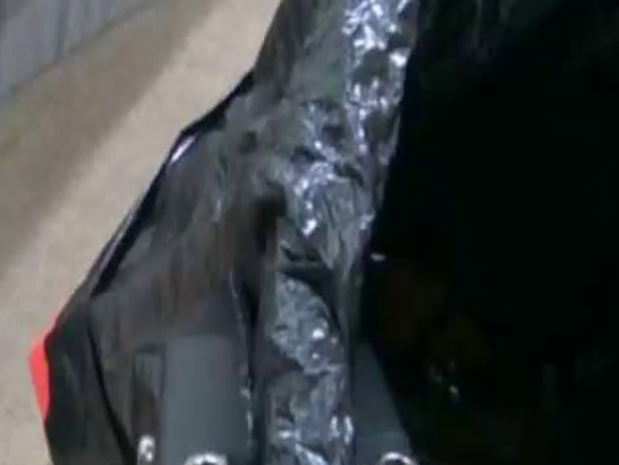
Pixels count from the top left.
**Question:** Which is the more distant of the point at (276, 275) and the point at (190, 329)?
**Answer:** The point at (190, 329)

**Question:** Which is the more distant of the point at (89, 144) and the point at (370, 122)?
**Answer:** The point at (89, 144)

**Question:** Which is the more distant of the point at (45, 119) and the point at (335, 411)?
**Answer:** The point at (45, 119)

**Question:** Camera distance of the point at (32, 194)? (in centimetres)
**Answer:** About 65.0 cm

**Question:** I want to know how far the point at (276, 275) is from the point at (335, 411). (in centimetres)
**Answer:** About 1.8 cm

